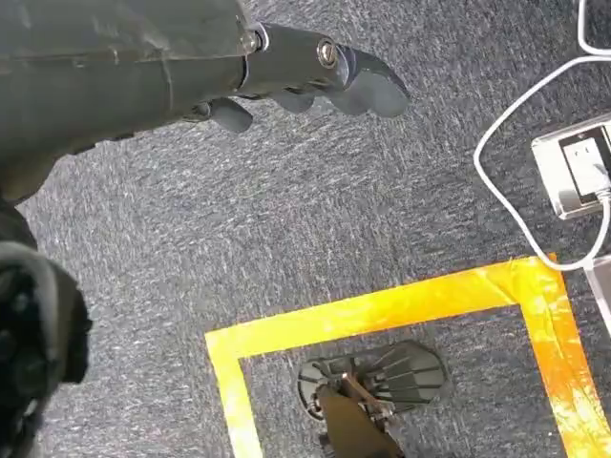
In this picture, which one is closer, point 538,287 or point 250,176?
point 538,287

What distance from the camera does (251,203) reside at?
690mm

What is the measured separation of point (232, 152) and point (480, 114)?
395 mm

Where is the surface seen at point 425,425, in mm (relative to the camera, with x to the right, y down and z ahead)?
(172, 282, 580)

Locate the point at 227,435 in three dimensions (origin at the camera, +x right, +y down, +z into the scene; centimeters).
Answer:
(-13.6, 36.3, 71.3)

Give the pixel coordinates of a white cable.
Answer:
[493, 189]

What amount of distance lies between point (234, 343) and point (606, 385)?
1.768ft

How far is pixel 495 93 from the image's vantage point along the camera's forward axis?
54.7 centimetres

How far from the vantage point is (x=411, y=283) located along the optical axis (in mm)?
590

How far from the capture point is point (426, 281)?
0.582 meters

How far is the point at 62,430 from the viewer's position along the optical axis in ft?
2.860

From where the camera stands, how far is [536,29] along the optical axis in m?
0.528

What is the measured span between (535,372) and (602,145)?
300mm

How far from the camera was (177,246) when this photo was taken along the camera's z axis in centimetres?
74.9

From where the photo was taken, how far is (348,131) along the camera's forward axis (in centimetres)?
62.6

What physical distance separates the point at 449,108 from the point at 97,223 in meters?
0.685

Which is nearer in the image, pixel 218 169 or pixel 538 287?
pixel 538 287

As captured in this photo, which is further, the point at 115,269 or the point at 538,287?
the point at 115,269
